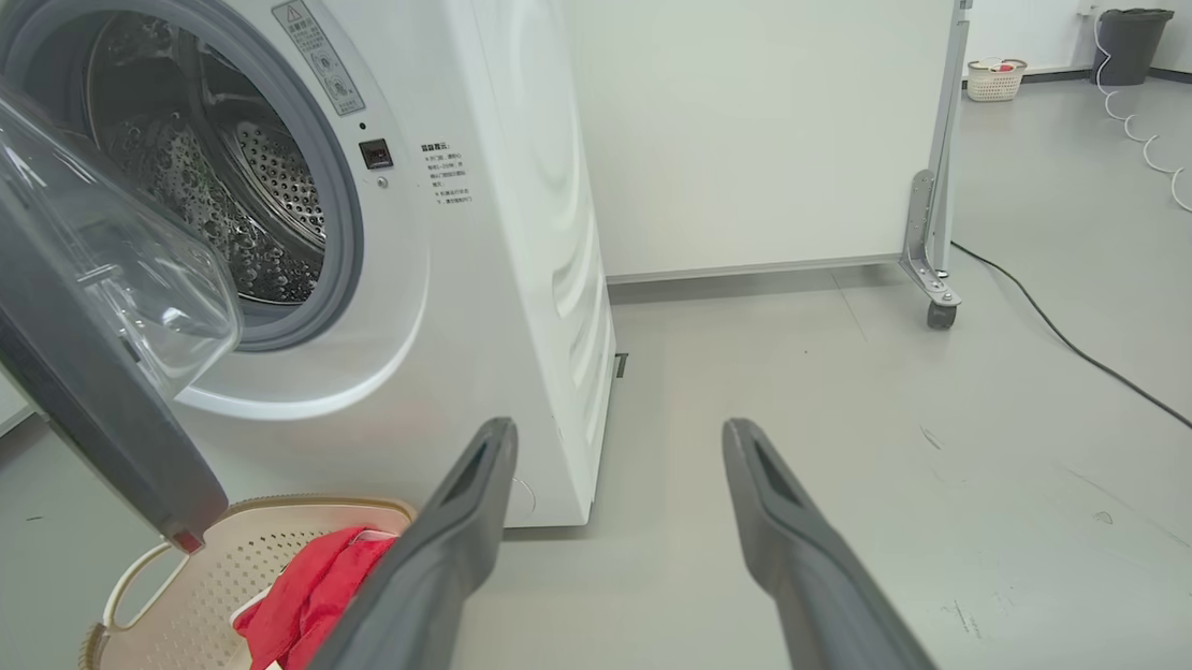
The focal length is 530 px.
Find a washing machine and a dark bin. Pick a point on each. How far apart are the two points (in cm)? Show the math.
Washing machine: at (344, 132), depth ≈ 38.6 cm
Dark bin: at (1131, 28), depth ≈ 171.1 cm
Offset across the image ≈ 231.7 cm
Depth offset = 171.1 - 38.6 = 132.5 cm
Straight-line distance = sqrt(offset across the image^2 + depth offset^2) = sqrt(231.7^2 + 132.5^2) = 266.9 cm
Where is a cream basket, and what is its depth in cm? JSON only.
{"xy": [162, 661], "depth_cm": 48.0}
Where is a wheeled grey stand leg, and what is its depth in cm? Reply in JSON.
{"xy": [930, 218], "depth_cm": 89.4}
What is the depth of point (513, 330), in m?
0.453
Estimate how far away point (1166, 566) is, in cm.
48.4
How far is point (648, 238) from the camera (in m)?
0.991
